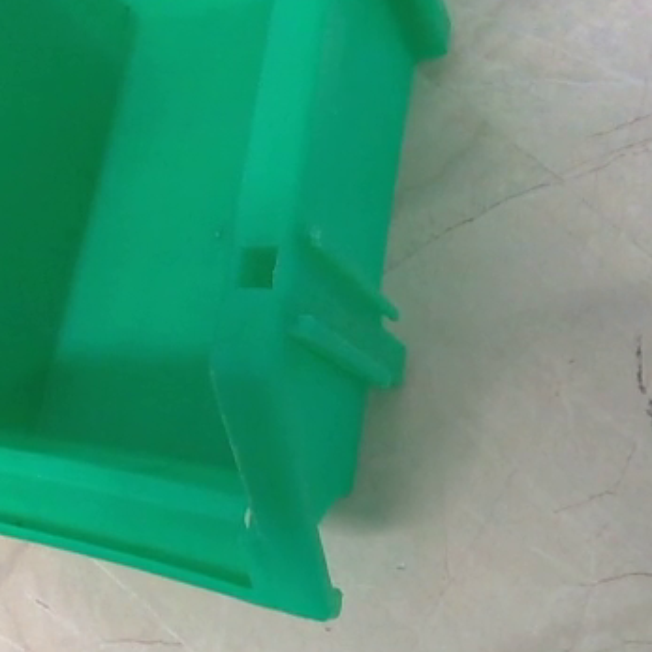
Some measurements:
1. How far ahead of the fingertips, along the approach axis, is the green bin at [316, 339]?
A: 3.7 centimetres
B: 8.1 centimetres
A
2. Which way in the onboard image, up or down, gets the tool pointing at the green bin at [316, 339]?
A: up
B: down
A
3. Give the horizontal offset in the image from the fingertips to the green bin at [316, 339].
0.3 centimetres to the right
